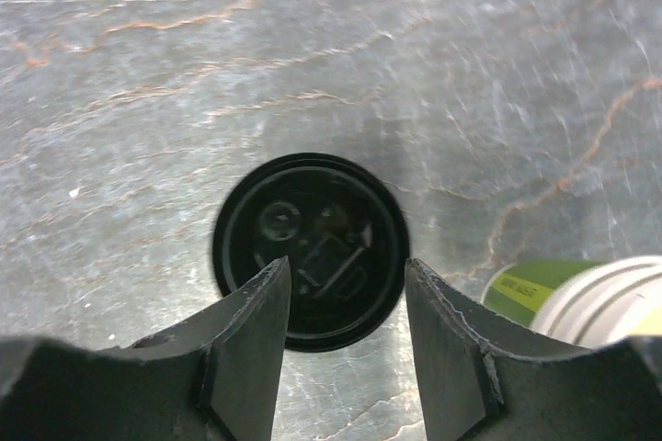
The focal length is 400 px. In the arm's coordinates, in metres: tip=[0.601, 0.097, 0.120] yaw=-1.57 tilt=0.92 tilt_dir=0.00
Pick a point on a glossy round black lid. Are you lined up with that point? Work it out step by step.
Glossy round black lid: at (311, 210)
Spot straight below the gripper: (347, 263)
Gap right in the image ≈ -0.016 m
Gap up in the image ≈ 0.022 m
Image right, in the arm's axes = (cos(yaw), sin(yaw)) = (cos(-1.57), sin(-1.57)) = (0.001, -1.000)
Image up, in the arm's axes = (-sin(yaw), cos(yaw)) = (1.000, 0.001)
Move = gap right × image right + gap up × image up = -0.016 × (0.001, -1.000) + 0.022 × (1.000, 0.001) = (0.022, 0.016) m
Target = tip + move = (0.601, 0.097) + (0.022, 0.016) = (0.623, 0.113) m
Length of the move = √(0.022² + 0.016²) = 0.027 m
Lined up (within 0.02 m)? 0.027 ≥ 0.02, so no
